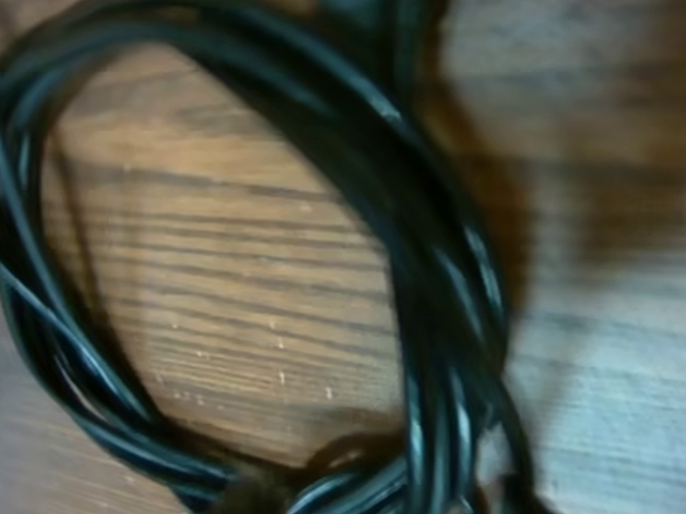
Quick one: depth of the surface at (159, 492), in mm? approx. 196 mm
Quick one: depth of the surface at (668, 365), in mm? approx. 105 mm
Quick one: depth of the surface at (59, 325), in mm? approx. 172 mm
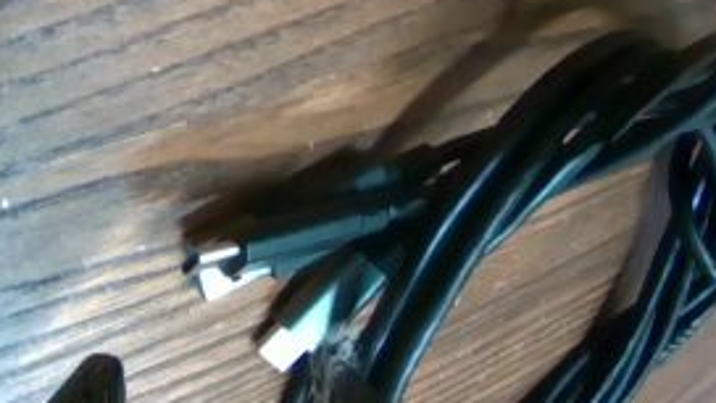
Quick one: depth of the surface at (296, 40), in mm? approx. 137 mm
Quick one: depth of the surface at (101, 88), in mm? approx. 119 mm
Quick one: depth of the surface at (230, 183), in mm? approx. 143 mm
